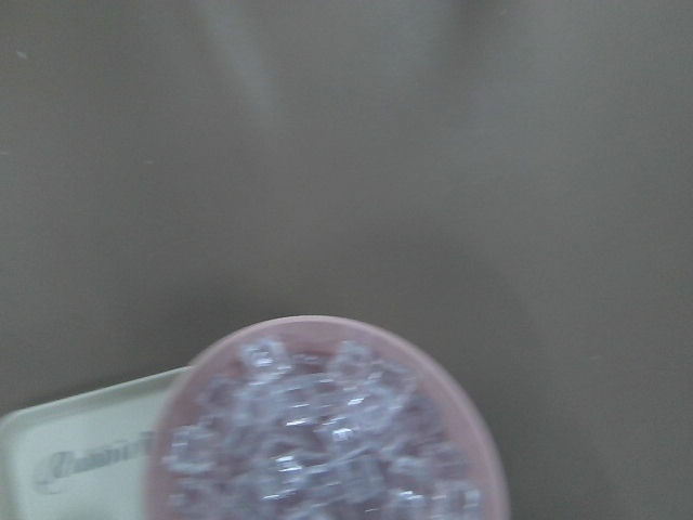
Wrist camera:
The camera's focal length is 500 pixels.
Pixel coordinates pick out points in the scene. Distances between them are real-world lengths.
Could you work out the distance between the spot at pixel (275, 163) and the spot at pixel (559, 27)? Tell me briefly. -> roughly 29.6 centimetres
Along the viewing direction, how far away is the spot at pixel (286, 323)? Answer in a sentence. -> The spot at pixel (286, 323) sits about 29.7 centimetres away.
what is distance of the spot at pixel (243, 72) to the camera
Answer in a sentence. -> The camera is 45.0 centimetres from the spot at pixel (243, 72).
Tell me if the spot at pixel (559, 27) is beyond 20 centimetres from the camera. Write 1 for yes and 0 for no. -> 1
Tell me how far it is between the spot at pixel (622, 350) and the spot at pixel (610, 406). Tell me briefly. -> 4.5 centimetres
